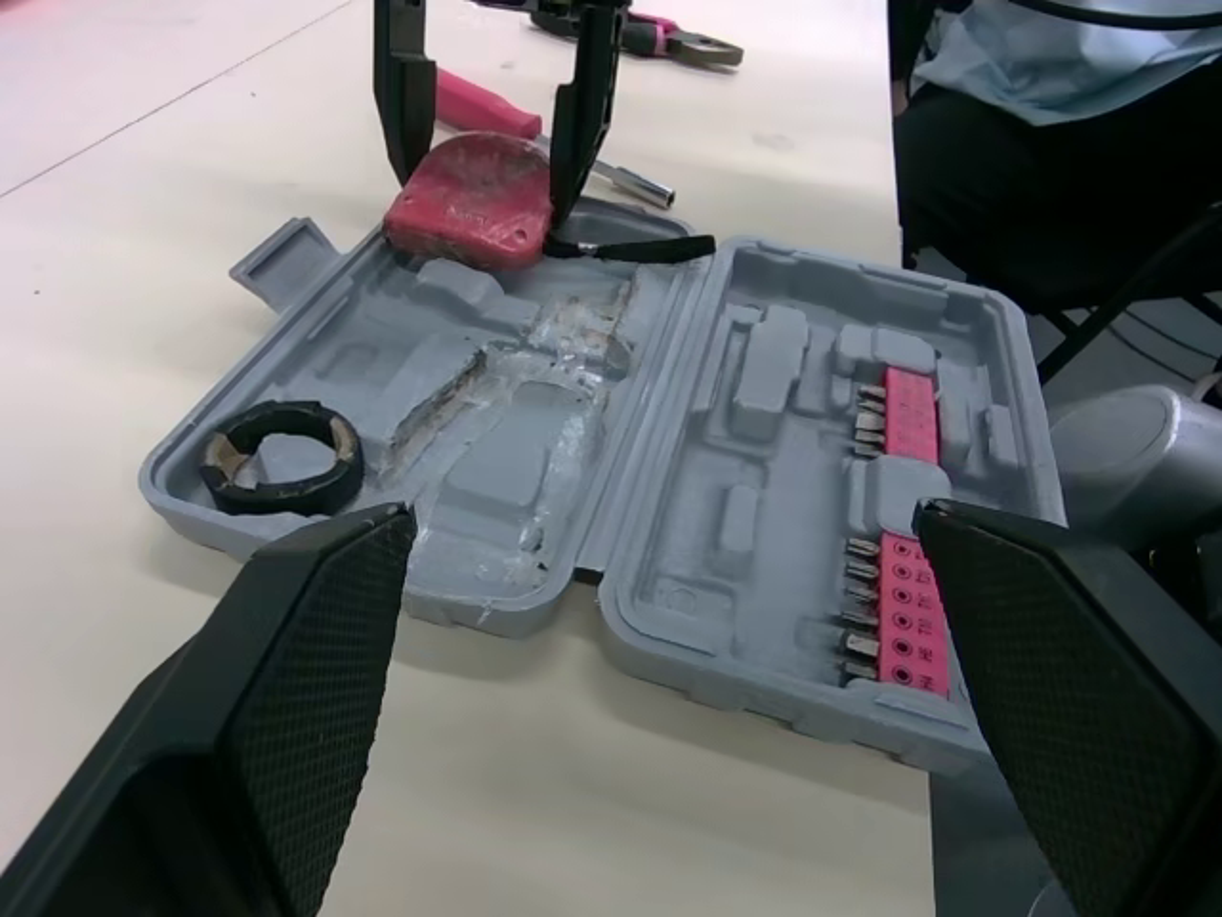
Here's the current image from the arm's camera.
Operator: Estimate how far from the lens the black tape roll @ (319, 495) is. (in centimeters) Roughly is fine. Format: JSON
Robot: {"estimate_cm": 21}
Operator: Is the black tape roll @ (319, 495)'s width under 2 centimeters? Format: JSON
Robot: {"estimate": false}
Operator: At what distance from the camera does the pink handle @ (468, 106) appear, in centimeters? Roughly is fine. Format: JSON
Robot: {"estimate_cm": 40}
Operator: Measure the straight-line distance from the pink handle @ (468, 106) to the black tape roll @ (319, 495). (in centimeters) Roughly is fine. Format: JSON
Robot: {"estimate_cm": 28}
